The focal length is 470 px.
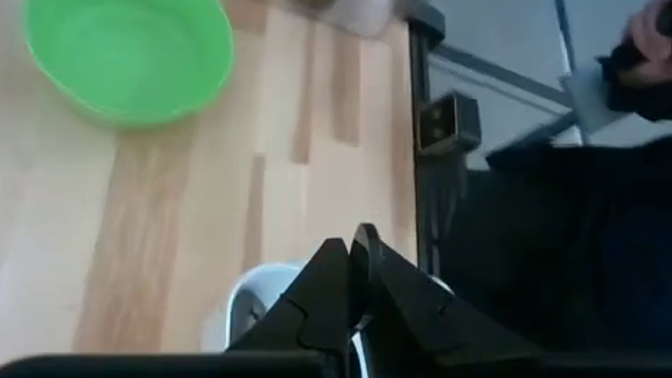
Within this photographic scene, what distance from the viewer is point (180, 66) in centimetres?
32.5

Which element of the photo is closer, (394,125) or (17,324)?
(17,324)

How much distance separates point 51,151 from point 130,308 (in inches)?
4.15

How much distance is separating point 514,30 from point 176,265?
5.959ft

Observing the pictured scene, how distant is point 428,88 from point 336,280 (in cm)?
38.6

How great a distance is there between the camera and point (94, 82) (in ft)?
0.961

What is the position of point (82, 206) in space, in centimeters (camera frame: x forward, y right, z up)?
(27.1, -15.2, -1.0)

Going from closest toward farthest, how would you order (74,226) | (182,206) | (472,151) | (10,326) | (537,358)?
(537,358), (10,326), (74,226), (182,206), (472,151)

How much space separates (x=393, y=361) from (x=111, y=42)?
12.22 inches

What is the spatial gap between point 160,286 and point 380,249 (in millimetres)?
220

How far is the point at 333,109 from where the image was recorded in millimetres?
382

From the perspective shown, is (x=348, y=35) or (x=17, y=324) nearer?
(x=17, y=324)

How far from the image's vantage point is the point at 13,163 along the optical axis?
10.21 inches

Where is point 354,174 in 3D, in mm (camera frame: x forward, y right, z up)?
(373, 14, 12)

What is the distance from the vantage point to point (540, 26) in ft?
6.180

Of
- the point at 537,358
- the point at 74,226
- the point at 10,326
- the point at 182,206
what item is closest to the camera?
the point at 537,358

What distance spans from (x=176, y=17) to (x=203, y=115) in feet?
0.243

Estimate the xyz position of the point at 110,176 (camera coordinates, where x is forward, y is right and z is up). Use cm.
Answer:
(28.3, -14.1, 0.8)

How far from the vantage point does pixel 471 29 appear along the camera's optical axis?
1.678 metres

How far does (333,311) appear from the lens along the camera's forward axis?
0.229 ft

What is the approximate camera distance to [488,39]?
5.586ft

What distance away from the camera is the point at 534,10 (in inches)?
74.84

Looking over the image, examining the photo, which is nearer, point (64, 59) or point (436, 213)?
point (64, 59)
